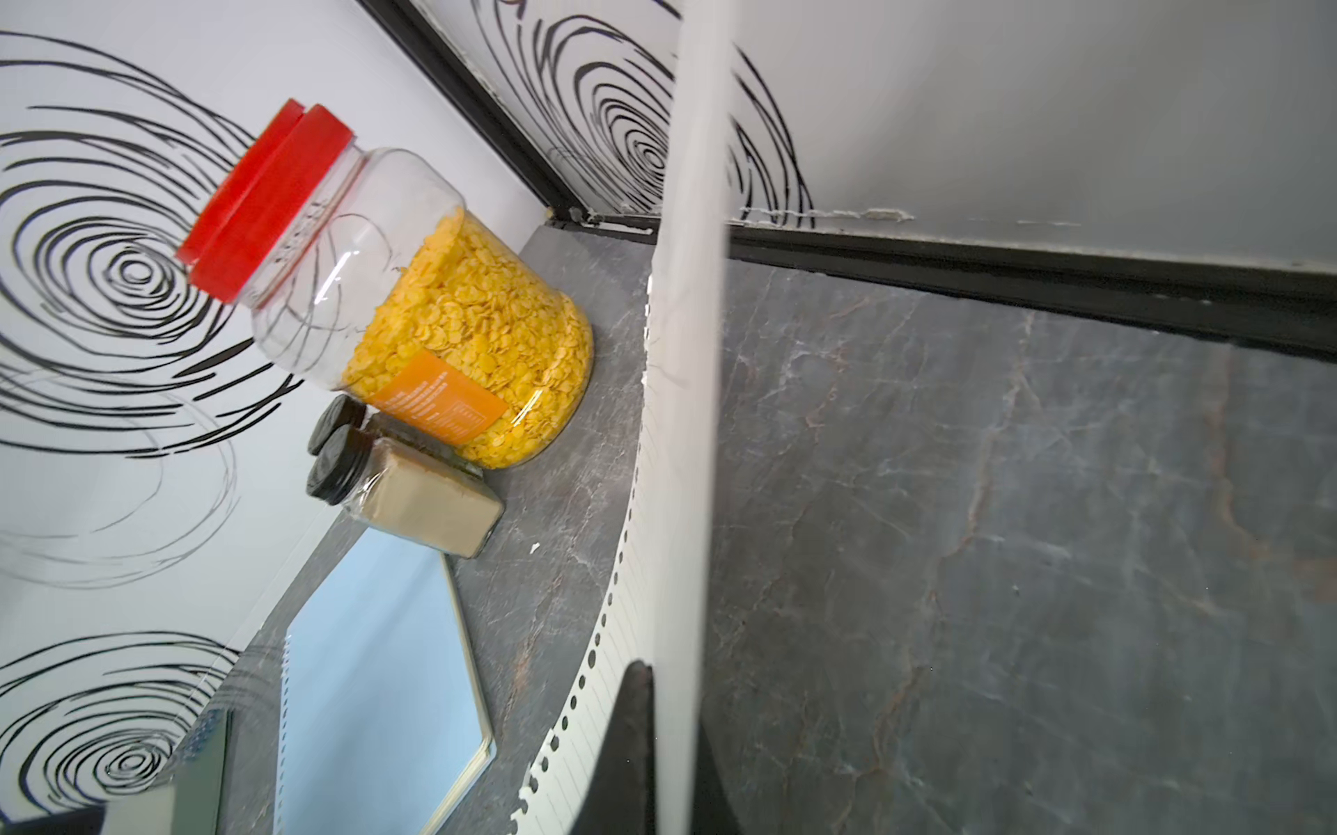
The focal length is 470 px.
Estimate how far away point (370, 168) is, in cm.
23.9
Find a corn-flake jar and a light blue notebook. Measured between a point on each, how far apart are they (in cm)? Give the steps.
Corn-flake jar: pixel (397, 305), depth ≈ 24.6 cm
Light blue notebook: pixel (387, 746), depth ≈ 29.0 cm
Difference in the image plane ≈ 24.8 cm
Depth difference = 29.0 - 24.6 = 4.4 cm
Straight-line distance = sqrt(difference in the image plane^2 + depth difference^2) = sqrt(24.8^2 + 4.4^2) = 25.2 cm
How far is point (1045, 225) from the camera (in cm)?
21.6
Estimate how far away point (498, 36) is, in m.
0.387
